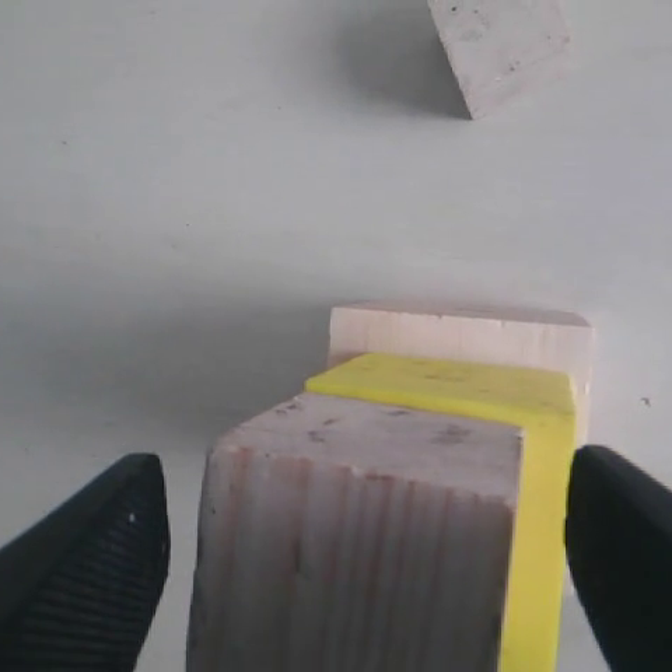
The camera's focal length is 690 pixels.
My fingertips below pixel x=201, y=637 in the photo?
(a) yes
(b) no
b
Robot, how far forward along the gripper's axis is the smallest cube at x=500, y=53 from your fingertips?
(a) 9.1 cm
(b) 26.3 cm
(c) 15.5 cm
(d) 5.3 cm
c
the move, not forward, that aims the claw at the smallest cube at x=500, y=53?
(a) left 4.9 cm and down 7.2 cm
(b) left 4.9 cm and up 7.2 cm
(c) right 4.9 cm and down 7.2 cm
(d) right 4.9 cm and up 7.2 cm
d
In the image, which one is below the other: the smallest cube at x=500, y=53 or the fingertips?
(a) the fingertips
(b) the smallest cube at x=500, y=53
a
